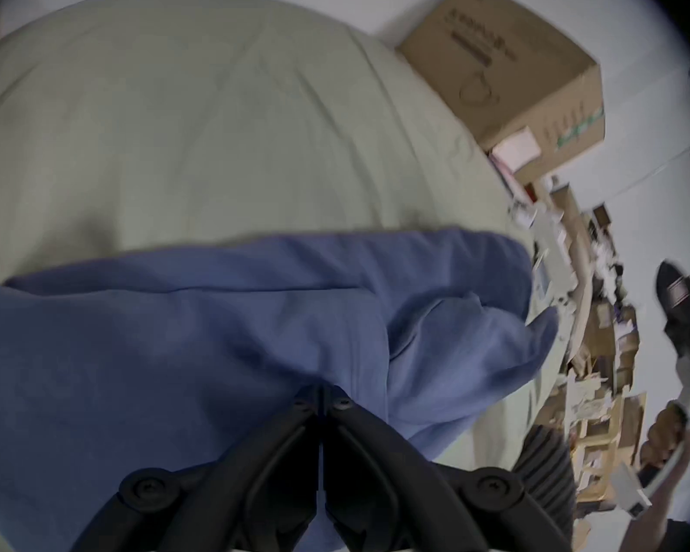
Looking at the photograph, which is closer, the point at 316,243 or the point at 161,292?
the point at 161,292

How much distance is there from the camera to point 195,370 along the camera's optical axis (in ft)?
0.317

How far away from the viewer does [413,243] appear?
0.192 metres

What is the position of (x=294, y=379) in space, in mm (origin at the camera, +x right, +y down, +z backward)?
(-25, 53, -116)

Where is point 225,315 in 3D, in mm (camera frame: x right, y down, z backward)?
(-58, 19, -109)

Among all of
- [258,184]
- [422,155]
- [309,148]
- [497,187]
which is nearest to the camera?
[258,184]

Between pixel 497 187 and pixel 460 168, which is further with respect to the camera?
pixel 497 187

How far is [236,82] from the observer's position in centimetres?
15.7

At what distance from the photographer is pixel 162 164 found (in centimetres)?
10.4

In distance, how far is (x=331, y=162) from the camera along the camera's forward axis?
0.580 ft

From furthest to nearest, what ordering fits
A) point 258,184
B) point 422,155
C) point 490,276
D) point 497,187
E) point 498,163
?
point 498,163 → point 497,187 → point 422,155 → point 490,276 → point 258,184

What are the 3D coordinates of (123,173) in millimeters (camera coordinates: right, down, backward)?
(-118, -58, -89)

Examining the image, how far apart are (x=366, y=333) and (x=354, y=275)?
0.127 ft

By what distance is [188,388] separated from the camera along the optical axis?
91 millimetres

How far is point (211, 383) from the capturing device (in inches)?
3.85

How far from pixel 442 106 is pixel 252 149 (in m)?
0.607

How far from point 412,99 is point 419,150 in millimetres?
200

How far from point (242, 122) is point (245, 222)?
0.087m

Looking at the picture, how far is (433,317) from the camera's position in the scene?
164 millimetres

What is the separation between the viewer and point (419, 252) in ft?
0.627

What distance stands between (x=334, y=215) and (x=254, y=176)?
0.186ft

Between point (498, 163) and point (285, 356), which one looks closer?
point (285, 356)

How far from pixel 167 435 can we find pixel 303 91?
28.9 centimetres
